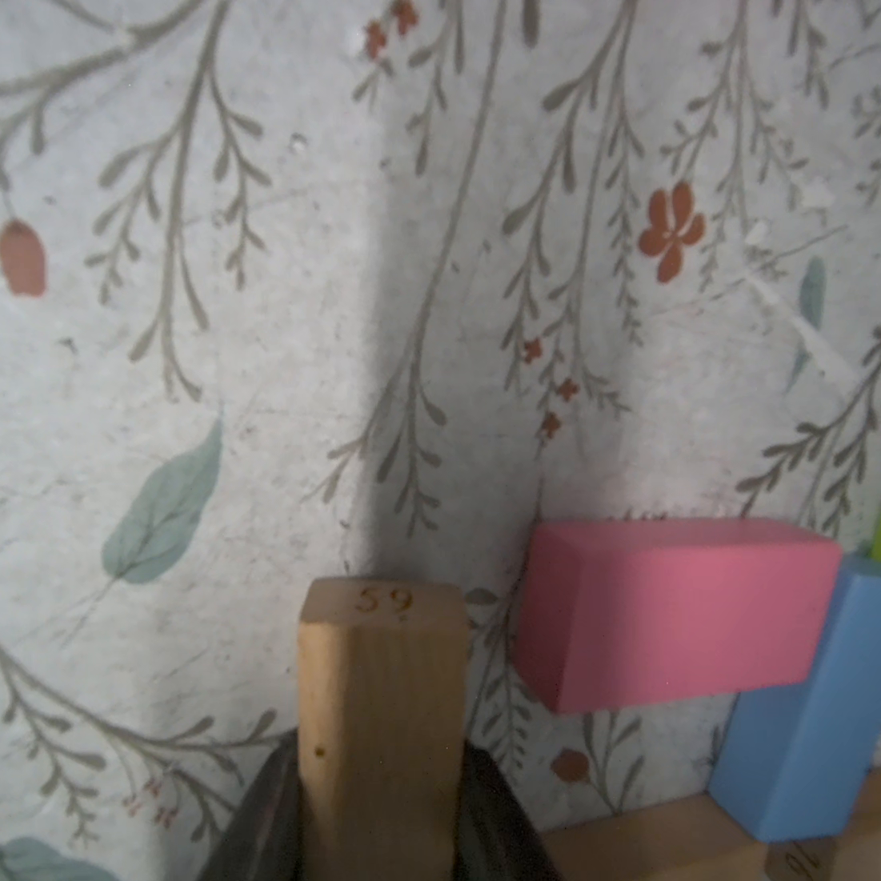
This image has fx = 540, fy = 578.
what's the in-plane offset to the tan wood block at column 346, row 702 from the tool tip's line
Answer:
Left: 0.6 cm and up: 2.4 cm
